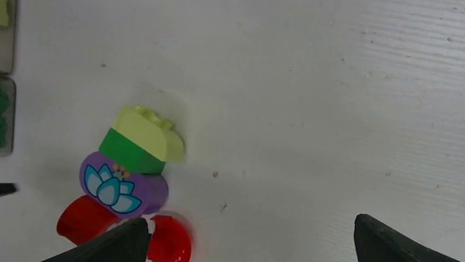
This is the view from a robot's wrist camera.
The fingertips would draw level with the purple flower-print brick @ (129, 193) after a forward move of 8.3 centimeters.
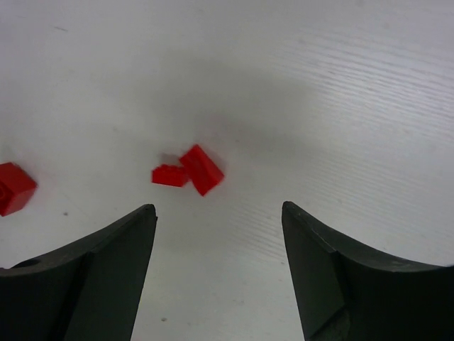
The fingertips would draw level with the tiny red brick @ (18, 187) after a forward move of 5.8 centimeters.
